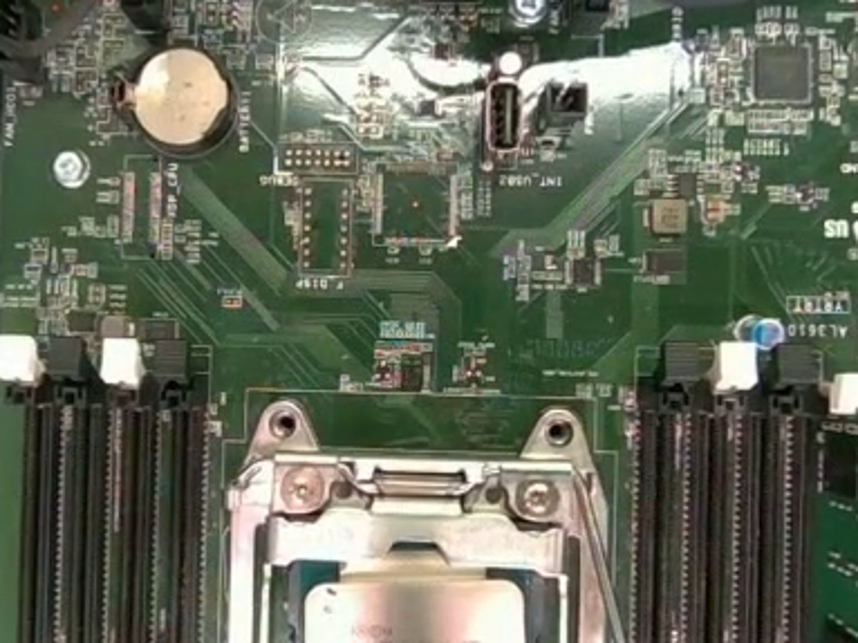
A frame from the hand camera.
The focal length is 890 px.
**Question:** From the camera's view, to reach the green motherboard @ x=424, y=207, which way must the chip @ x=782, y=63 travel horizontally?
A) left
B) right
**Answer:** A) left

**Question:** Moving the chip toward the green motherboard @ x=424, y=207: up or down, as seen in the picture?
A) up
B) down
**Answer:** B) down

